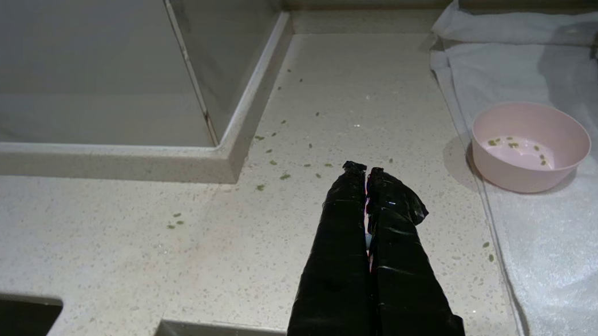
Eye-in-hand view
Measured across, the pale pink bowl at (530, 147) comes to 0.12 m.
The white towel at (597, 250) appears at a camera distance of 0.35 m.
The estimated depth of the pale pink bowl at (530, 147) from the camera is 0.45 m.
